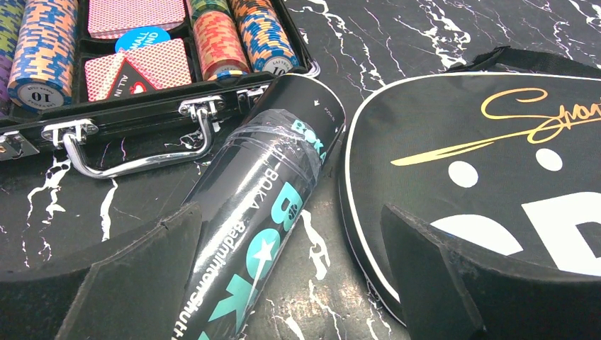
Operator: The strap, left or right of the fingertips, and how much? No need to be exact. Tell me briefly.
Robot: About 26cm right, I think.
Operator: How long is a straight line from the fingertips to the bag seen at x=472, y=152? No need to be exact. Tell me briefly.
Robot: 16cm.
